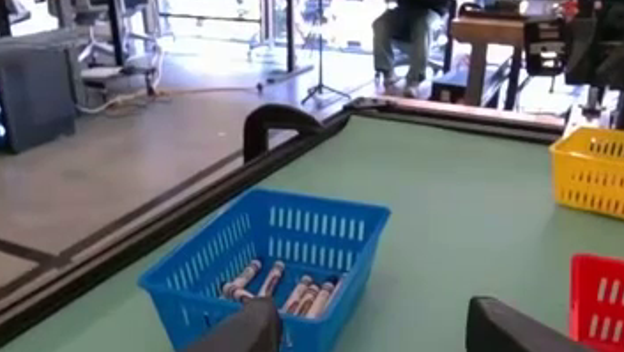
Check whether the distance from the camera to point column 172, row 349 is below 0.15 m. no
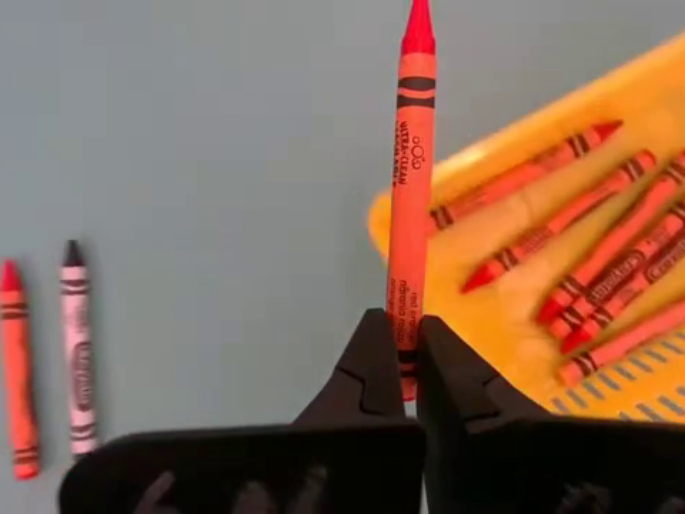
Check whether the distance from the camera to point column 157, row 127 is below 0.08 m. no
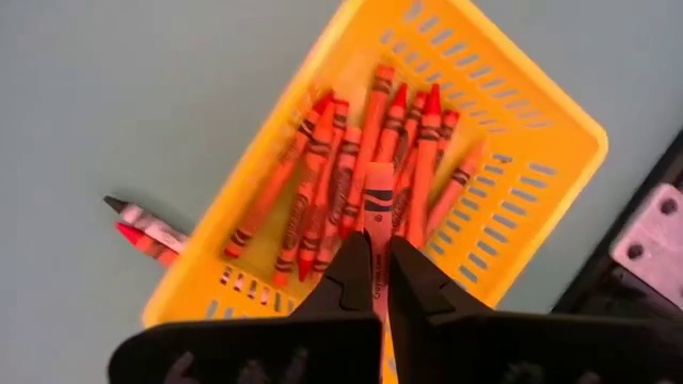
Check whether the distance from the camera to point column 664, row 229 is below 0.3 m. yes
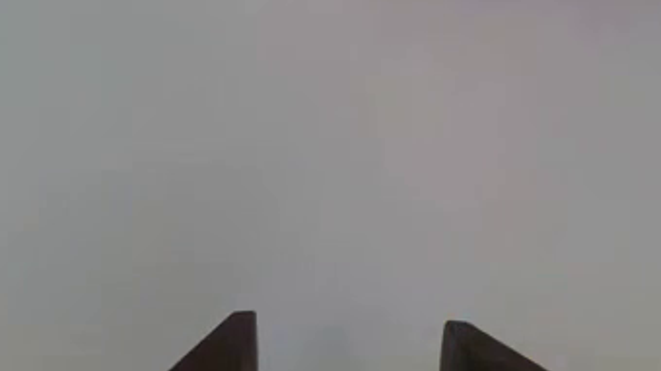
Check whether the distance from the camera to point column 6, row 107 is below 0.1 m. no
